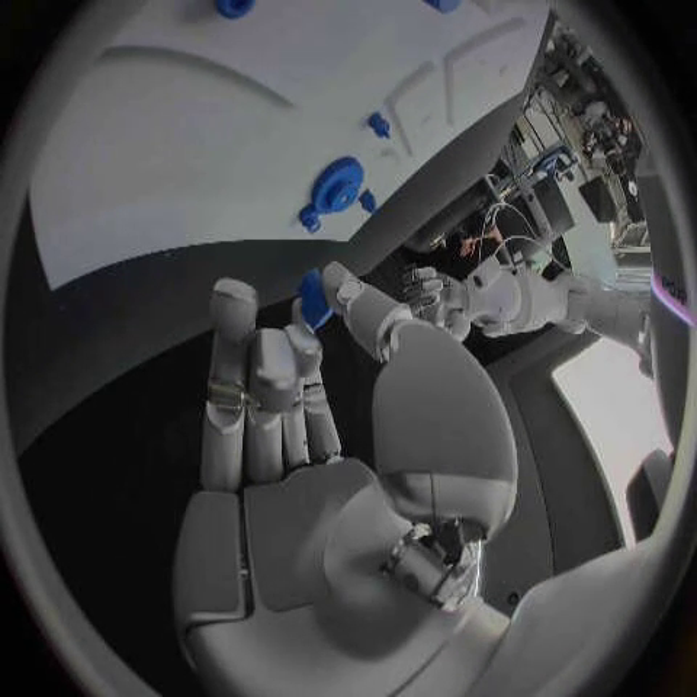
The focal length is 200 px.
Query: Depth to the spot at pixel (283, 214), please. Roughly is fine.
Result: around 18 centimeters
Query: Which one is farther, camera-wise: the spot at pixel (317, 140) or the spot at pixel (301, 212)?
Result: the spot at pixel (301, 212)
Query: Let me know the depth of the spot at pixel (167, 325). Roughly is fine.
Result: around 19 centimeters
